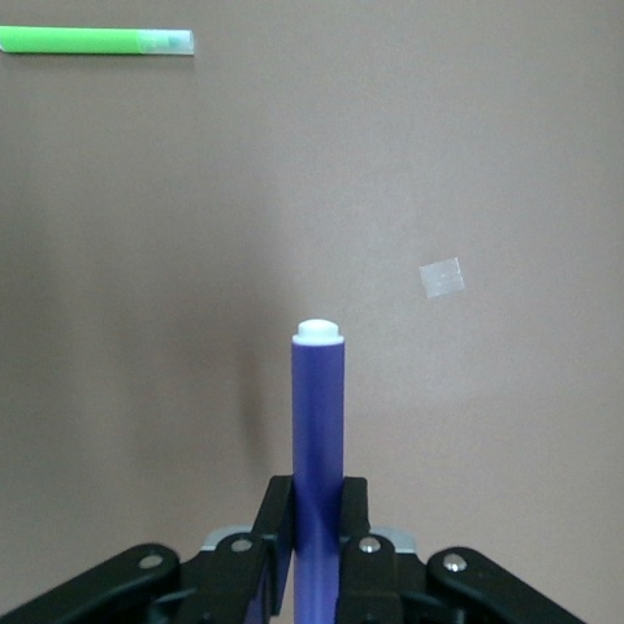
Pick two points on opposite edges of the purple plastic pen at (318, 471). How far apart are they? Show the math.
True size ≈ 1.4 cm
Opposite edges: (294, 471), (342, 471)
Apparent size = 342 - 294 = 48 px
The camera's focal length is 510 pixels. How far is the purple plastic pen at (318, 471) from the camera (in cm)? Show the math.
Distance from the camera = focal length * true size / apparent size = 510 * 1.4 / 48 = 14.9 cm
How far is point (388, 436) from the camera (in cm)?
37.4
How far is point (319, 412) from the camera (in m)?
0.15
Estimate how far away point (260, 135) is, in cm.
35.7
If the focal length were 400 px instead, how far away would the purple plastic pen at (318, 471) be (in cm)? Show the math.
Distance from the camera = focal length * true size / apparent size = 400 * 1.4 / 48 = 11.7 cm
